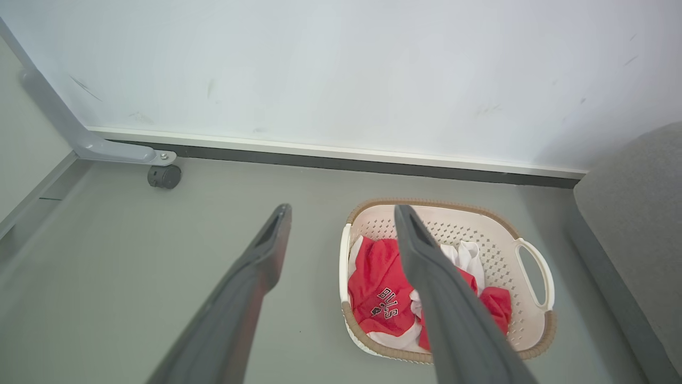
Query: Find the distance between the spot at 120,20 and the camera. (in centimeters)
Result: 40.7 centimeters.
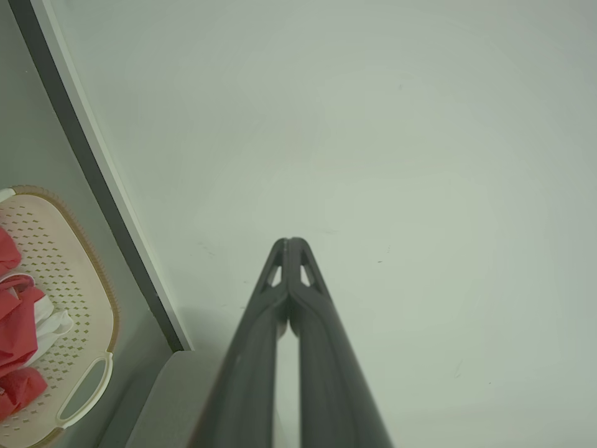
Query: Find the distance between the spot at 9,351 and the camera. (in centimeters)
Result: 35.0 centimeters.
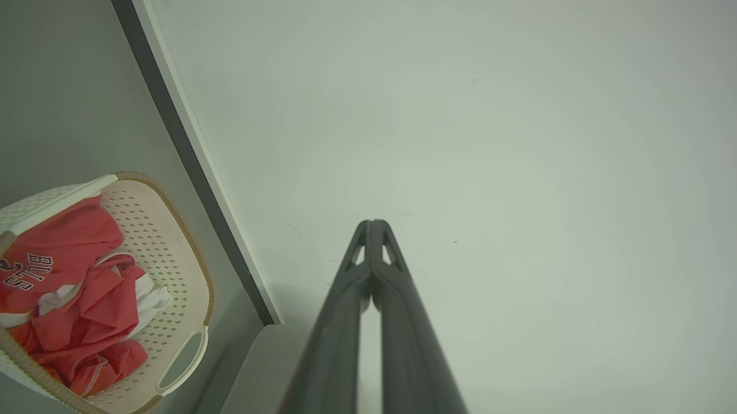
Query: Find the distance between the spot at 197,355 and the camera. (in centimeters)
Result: 45.8 centimeters.
